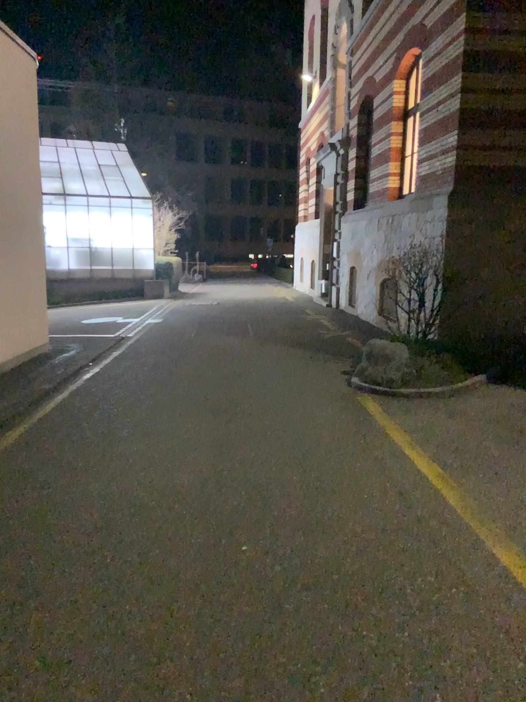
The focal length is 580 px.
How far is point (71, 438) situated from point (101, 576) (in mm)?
2134

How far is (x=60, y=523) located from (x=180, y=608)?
1146 mm

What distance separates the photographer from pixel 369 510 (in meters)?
3.41

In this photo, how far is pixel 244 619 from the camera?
2.42 metres

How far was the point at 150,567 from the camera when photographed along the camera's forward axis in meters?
2.83

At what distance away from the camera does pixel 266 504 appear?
11.5 ft

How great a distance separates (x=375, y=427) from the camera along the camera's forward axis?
4906mm

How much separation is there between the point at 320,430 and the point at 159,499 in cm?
172

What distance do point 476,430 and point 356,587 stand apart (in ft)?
8.32

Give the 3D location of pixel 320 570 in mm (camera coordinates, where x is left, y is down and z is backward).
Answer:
(-280, 1082, -2779)

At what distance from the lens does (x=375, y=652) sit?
7.25 feet

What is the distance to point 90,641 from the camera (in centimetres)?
229

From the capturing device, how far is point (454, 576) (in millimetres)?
2713

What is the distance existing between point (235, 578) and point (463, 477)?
1.86m

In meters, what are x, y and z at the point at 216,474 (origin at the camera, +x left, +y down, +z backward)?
(0.31, 0.90, -3.98)

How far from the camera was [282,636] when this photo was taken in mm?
2309

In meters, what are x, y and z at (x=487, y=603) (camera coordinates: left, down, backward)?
(-0.97, 1.11, -2.50)
